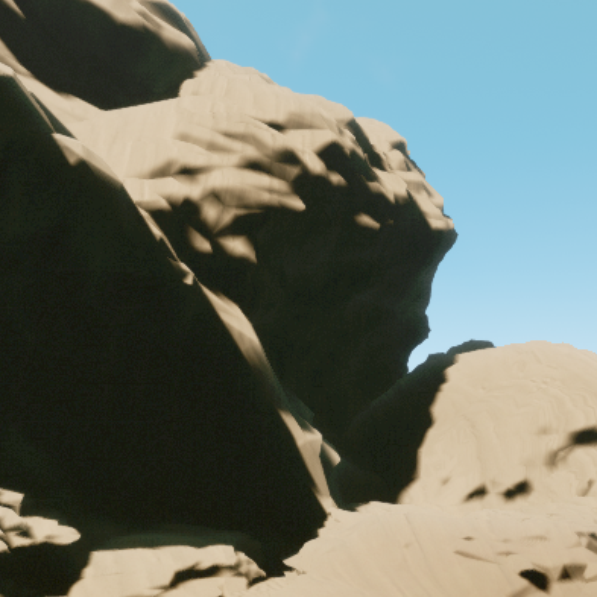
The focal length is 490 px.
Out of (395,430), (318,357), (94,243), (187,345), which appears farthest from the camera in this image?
(318,357)

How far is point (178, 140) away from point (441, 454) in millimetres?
21560

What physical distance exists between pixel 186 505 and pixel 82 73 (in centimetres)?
3104

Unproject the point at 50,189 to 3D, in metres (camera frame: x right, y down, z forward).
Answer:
(-8.00, -3.57, 17.52)

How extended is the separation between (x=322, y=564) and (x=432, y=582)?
3181 mm

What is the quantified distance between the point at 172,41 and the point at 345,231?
74.4ft

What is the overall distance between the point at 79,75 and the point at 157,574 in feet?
111

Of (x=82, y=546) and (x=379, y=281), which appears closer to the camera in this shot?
(x=82, y=546)

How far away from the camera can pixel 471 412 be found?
82.0ft

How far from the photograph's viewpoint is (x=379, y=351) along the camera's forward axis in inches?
1413

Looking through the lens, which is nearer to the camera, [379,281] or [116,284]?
[116,284]

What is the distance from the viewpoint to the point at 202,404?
1943 centimetres

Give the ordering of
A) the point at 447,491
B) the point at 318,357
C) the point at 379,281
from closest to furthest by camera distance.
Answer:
the point at 447,491, the point at 318,357, the point at 379,281

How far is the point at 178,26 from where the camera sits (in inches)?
1711

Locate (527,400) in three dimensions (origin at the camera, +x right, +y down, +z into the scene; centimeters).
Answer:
(1218, 539, 2413)

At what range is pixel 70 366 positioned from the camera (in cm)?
1825

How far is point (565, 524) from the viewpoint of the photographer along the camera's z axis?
51.1ft

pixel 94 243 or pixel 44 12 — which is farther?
pixel 44 12

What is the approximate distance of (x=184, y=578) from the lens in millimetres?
13304

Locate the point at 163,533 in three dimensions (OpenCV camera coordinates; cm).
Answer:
(-406, 729, 1546)

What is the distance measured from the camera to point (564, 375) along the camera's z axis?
1003 inches

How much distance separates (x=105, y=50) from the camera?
1498 inches

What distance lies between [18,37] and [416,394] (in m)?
32.1
